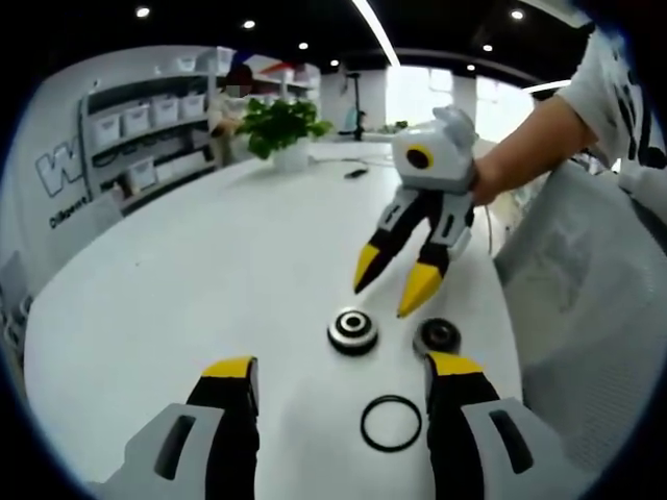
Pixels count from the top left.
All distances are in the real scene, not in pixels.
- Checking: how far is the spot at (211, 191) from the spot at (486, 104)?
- 199.9 in
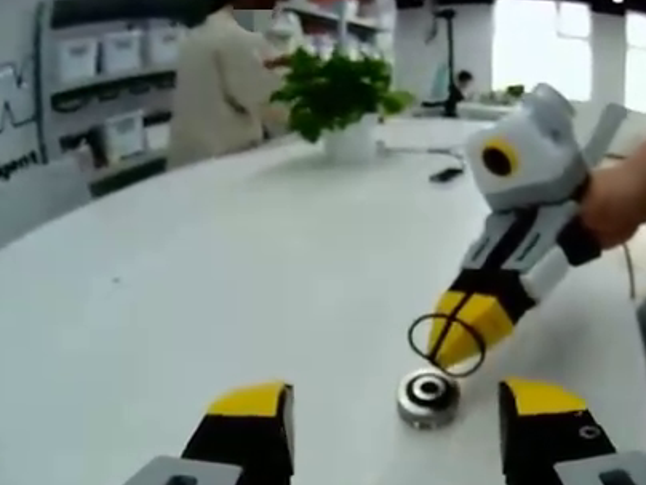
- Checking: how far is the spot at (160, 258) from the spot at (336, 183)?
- 15.3 in
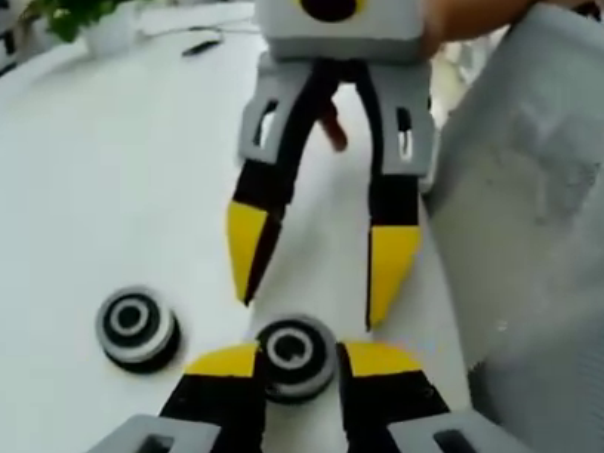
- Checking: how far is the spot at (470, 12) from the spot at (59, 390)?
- 14.2 in
